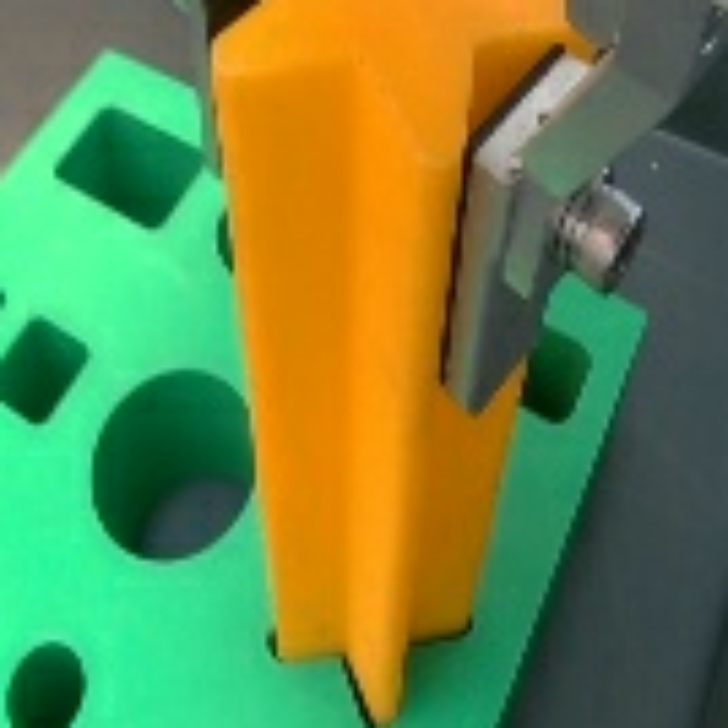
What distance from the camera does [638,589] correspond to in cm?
29.7

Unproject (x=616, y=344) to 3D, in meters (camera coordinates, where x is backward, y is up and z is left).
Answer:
(-0.282, 0.004, -0.082)

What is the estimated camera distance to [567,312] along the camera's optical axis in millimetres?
288

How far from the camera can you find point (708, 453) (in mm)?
322

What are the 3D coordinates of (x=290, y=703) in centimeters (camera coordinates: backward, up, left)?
(-22.7, -6.9, 2.0)

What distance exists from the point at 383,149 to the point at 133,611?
6.42 inches

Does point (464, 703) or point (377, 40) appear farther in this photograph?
point (464, 703)

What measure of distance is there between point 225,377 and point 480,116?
0.174 metres

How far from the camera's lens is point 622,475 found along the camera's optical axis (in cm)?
31.8

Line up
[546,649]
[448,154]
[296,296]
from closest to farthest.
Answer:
[448,154]
[296,296]
[546,649]

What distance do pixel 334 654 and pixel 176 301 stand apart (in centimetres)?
11.4

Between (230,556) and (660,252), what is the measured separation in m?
0.217

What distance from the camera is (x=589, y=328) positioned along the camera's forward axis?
28.5 centimetres

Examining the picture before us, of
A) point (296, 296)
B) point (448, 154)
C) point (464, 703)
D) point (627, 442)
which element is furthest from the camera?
point (627, 442)

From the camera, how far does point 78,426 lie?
0.270 m

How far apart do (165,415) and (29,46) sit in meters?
0.229

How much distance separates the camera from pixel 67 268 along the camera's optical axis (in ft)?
0.988

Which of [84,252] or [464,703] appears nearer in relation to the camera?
[464,703]

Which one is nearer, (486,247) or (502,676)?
(486,247)

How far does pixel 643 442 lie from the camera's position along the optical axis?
0.325m

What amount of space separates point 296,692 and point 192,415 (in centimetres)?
9.4

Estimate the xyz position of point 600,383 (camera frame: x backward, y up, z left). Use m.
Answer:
(-0.275, -0.005, -0.075)

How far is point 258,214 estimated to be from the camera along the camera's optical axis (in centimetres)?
12.8
